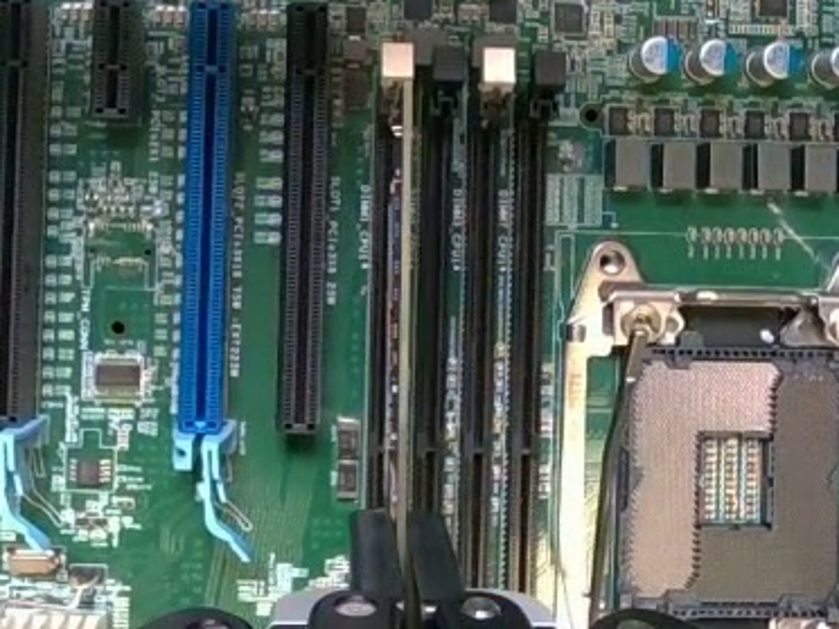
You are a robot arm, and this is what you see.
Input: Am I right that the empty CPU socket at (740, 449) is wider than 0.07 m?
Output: No.
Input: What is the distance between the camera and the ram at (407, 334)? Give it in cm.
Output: I'd estimate 19.2 cm.
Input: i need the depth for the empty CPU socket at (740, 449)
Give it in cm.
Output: 19.4 cm or so.
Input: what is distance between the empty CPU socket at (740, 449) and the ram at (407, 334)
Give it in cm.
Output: Around 7.9 cm, point to point.
